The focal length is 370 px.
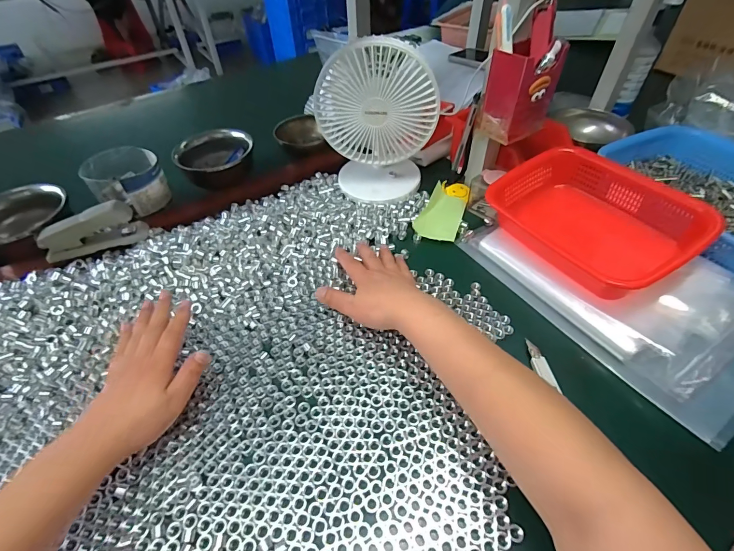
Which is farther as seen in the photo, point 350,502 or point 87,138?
point 87,138

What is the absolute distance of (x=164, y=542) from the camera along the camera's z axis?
29.4 centimetres

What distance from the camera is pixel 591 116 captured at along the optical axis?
639mm

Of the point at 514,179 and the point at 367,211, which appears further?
the point at 367,211

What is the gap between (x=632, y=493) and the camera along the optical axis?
0.209 meters

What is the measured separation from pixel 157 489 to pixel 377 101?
19.13 inches

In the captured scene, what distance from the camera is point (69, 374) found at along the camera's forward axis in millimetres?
396

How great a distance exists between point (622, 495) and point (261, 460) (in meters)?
0.274

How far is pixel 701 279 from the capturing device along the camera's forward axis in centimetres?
39.2

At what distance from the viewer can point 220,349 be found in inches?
16.13

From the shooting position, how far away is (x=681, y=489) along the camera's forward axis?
310mm

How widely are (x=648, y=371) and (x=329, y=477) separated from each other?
1.047 ft

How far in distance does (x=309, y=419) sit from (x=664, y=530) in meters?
0.266

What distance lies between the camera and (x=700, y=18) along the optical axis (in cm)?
80.0

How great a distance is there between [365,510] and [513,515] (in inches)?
4.63

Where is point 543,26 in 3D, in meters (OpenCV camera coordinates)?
(0.200, -0.282, 0.414)

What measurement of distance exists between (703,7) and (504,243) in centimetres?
82.2

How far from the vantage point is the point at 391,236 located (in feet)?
1.715

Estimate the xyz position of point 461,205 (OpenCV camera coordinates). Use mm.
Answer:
(140, -103, 539)

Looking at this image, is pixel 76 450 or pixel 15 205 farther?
pixel 15 205

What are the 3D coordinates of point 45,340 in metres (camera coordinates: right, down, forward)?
(-0.362, 0.073, 0.411)

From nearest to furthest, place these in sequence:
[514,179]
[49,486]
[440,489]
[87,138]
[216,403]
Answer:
[49,486] → [440,489] → [216,403] → [514,179] → [87,138]

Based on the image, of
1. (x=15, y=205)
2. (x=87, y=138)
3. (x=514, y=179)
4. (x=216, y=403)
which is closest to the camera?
(x=216, y=403)
